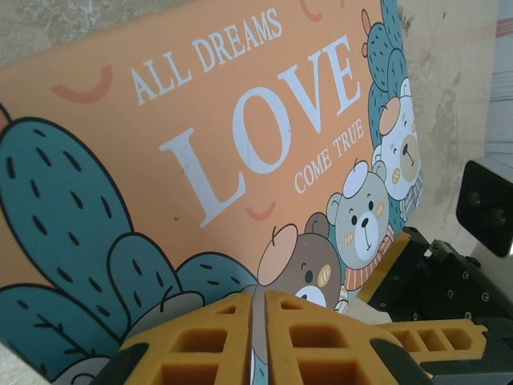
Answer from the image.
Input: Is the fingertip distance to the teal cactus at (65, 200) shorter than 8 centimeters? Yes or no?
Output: Yes.
